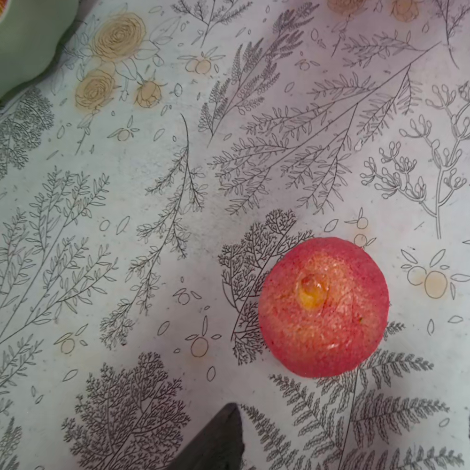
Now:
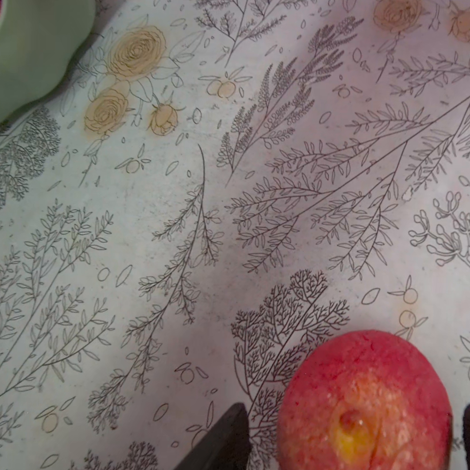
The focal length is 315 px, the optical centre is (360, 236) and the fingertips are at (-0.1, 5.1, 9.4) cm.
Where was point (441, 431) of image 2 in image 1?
[374, 289]
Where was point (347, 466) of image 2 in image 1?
[307, 311]
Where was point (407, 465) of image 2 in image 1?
[349, 305]
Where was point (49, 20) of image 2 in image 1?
[43, 8]
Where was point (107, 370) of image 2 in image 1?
[115, 301]
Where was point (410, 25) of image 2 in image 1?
[358, 8]
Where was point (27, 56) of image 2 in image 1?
[26, 39]
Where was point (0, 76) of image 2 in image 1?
out of view
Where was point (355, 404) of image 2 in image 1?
[312, 270]
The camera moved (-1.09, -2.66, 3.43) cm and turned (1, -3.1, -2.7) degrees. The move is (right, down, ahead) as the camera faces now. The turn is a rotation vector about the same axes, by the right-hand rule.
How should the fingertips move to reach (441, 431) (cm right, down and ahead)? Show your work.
In image 1: (374, 289)
Lens distortion: small
With the camera's turn undone = (374, 289) rotated by (-1, 3.1, 2.7) degrees = (389, 296)
Disparity in y = 296 - 431 = -135 px
Pixels from centre = 296 - 236 = 60 px
Depth = (focal length * move down - pixels from centre * move ahead) / disparity = (315 * (-2.66) - 60 * 3.43) / (-135) = (-837.9 - 205.8) / (-135) = -1043.7 / (-135) = 7.7 cm
Right of the camera ~ 2.0 cm
Down from the camera ~ 4.5 cm
From the fingertips = (right, down, depth) - fingertips = (2.0, 4.5, 7.7) - (-0.1, 5.1, 9.4) = (2.1, -0.6, -1.7) cm
Between the fingers? maybe
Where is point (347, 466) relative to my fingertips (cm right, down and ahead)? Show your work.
In image 1: (307, 311)
Lens distortion: small
With the camera's turn undone = (307, 311) rotated by (-1, 3.1, 2.7) degrees = (321, 314)
Disparity in y = 314 - 466 = -152 px
Pixels from centre = 314 - 236 = 78 px
Depth = (focal length * move down - pixels from centre * move ahead) / disparity = (315 * (-2.66) - 78 * 3.43) / (-152) = (-837.9 - 267.54) / (-152) = -1105.44 / (-152) = 7.3 cm
Right of the camera ~ -0.3 cm
Down from the camera ~ 5.0 cm
From the fingertips = (right, down, depth) - fingertips = (-0.3, 5.0, 7.3) - (-0.1, 5.1, 9.4) = (-0.2, -0.1, -2.1) cm
Between the fingers? maybe
